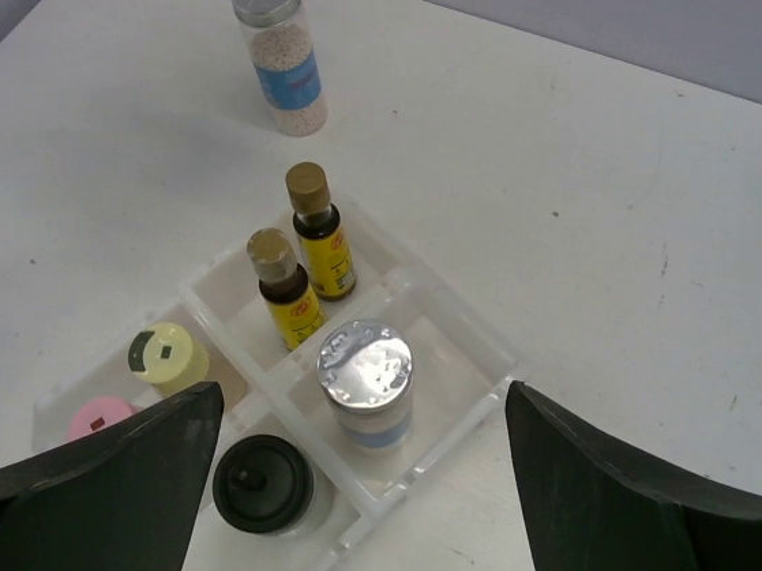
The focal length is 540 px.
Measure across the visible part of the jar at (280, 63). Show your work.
Real span ≈ 5.7 cm
Opposite edges: (256, 72), (312, 52)
Apparent span = √((312 - 256)² + (72 - 52)²) = 59 px
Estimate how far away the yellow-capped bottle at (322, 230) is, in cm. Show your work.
Real span ≈ 3.3 cm
Opposite edges: (299, 237), (341, 225)
Apparent span = √((341 - 299)² + (237 - 225)²) = 44 px
Depth = focal length · real span / apparent span = 540 · 3.3 / 44 = 40.5 cm
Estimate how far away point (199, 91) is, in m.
0.611
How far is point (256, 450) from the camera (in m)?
0.345
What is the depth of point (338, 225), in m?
0.410
